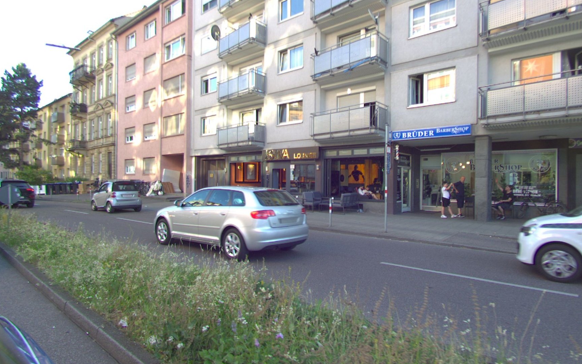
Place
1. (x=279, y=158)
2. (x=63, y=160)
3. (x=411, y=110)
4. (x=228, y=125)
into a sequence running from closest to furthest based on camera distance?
(x=411, y=110) < (x=279, y=158) < (x=228, y=125) < (x=63, y=160)

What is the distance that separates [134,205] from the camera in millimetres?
16581

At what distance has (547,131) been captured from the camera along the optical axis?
11.2 meters

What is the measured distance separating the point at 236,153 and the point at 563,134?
52.3 ft

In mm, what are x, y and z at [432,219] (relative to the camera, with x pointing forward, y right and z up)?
(12908, 5465, -1404)

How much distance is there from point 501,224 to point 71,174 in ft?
151

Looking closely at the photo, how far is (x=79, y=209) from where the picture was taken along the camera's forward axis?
1951 cm

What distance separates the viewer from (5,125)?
126ft

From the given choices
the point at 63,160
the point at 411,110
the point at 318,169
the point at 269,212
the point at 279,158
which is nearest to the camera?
the point at 269,212

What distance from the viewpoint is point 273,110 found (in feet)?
61.6

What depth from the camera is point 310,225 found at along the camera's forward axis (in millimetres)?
6237

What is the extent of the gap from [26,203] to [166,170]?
9931 mm

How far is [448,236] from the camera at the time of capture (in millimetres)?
9403

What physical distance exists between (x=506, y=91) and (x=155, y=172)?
25201 millimetres

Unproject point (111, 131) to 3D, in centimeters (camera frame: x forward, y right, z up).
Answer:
(3325, -1782, 493)

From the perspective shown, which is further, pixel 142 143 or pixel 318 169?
pixel 142 143

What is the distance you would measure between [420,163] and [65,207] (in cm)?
2080

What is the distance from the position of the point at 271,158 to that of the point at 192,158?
27.5ft

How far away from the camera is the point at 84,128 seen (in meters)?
39.5

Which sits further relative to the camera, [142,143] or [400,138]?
[142,143]

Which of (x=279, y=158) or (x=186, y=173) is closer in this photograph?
(x=279, y=158)

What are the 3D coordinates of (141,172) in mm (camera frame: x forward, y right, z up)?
(29600, -13194, 835)

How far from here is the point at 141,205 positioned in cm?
1684
